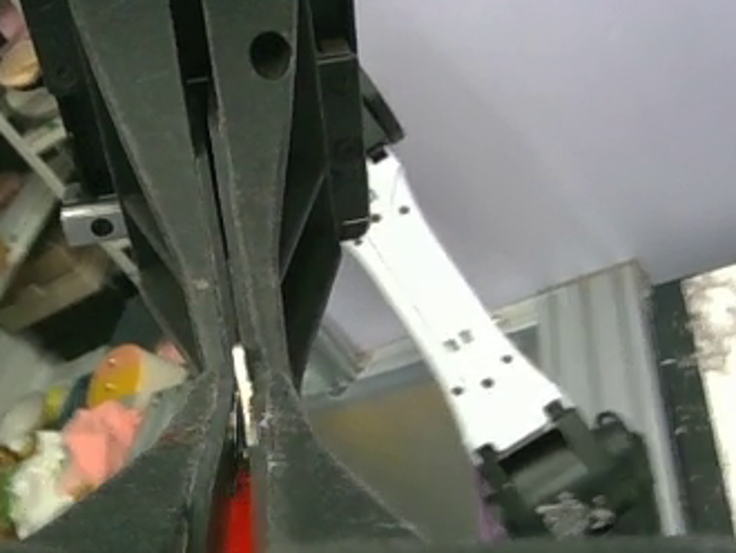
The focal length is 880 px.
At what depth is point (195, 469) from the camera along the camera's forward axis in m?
0.10

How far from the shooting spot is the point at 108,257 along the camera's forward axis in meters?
2.68

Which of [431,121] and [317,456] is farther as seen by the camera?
[431,121]

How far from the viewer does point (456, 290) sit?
21.09 inches

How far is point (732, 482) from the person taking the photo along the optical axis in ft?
1.98

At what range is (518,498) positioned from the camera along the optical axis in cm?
50.6

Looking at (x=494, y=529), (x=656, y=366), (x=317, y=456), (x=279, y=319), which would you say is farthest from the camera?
(x=656, y=366)

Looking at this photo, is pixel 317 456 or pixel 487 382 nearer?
pixel 317 456

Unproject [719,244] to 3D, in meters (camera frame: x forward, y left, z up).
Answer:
(0.781, -0.299, 0.028)

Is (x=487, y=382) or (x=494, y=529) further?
(x=494, y=529)

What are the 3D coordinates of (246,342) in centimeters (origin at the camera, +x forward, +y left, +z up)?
(16.1, 2.3, -1.2)

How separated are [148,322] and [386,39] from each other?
2058mm

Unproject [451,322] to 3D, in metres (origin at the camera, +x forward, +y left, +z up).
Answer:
(0.532, -0.049, -0.027)

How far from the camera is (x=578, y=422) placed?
512 mm

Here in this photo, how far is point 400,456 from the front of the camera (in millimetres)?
781

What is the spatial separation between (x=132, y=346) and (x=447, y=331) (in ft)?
6.53

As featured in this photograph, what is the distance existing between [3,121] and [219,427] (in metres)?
2.60

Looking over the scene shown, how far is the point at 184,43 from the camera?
6.76 inches

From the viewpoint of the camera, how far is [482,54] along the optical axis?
2.266 feet

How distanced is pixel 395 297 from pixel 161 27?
1.245 ft

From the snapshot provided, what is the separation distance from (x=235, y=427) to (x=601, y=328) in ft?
2.27

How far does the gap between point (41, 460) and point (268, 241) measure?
6.769 feet

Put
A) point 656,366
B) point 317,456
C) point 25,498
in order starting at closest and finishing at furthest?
point 317,456, point 656,366, point 25,498
